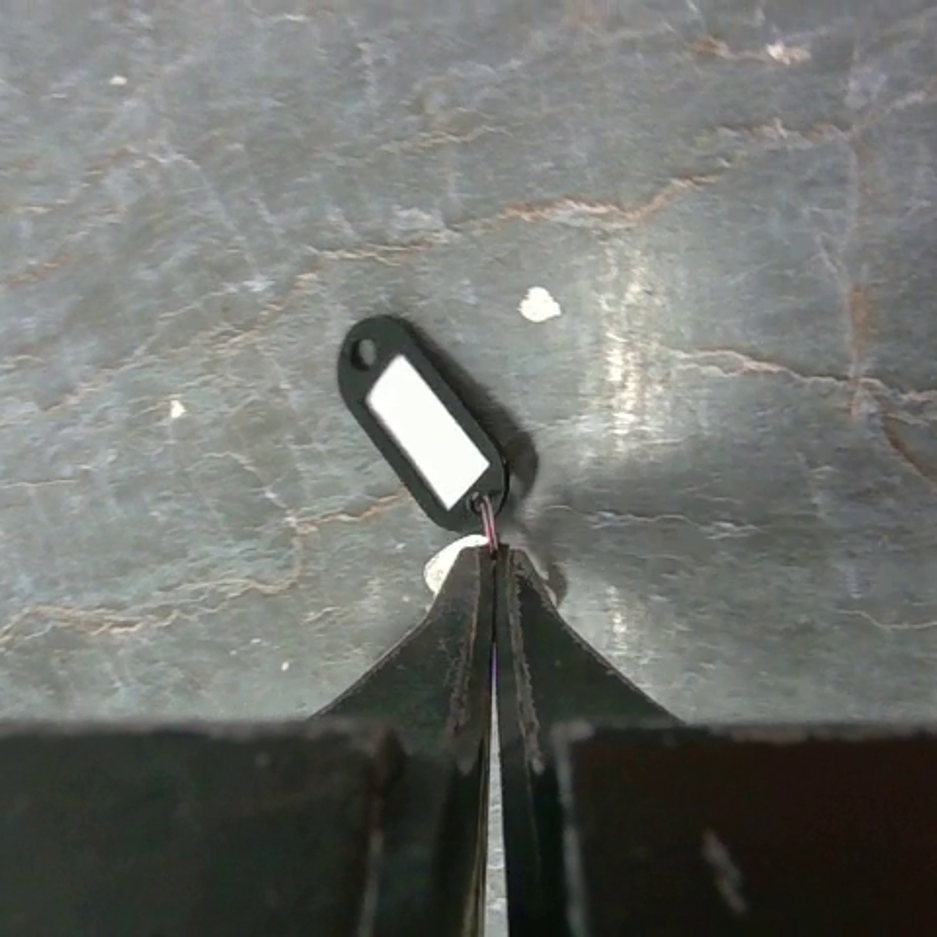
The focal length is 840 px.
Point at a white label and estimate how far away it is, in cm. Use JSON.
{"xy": [403, 401], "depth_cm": 16.4}
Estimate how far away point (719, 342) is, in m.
0.14
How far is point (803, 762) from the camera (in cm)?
3.3
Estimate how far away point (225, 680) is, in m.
0.21
